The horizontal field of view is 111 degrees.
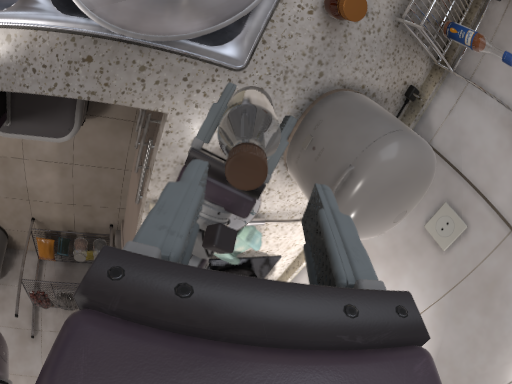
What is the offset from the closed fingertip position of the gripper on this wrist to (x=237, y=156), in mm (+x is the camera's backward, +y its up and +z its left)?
(-32, 26, 14)

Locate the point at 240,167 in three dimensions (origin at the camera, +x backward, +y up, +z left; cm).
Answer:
(-18.9, 1.8, 1.1)

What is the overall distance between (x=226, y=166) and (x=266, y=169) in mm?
29

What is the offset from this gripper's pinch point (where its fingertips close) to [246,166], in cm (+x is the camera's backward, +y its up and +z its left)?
(-3.6, 1.9, 0.8)

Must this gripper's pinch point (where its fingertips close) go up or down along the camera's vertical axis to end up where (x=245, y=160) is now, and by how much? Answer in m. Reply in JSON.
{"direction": "up", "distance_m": 0.023}

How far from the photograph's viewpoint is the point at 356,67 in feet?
1.518

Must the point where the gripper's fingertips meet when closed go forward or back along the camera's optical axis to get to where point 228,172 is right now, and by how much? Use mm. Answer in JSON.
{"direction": "forward", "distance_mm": 38}

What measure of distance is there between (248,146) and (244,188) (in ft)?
0.104

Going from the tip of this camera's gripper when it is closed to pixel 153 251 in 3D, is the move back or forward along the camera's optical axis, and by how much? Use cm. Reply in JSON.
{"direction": "back", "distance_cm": 7.7}

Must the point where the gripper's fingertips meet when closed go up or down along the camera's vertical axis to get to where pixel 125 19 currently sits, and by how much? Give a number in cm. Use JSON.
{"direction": "up", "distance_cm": 22.1}

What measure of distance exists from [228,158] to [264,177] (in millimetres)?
30

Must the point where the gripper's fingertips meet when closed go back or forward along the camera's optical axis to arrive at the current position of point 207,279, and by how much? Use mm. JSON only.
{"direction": "back", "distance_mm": 91}

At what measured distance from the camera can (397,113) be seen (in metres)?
0.598

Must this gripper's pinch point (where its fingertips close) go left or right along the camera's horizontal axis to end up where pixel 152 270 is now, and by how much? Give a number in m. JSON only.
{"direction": "left", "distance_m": 0.027}

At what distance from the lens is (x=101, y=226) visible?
1509mm

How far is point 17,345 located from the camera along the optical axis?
0.893 metres

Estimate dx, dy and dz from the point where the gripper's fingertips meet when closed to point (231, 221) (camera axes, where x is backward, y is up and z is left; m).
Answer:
(-0.430, -0.065, 0.056)

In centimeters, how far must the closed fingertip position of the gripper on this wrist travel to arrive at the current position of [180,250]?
7.6

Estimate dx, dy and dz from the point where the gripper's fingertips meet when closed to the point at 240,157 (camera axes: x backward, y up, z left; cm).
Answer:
(-3.2, 2.5, 1.2)

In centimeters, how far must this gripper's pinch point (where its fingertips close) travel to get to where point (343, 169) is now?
28.2
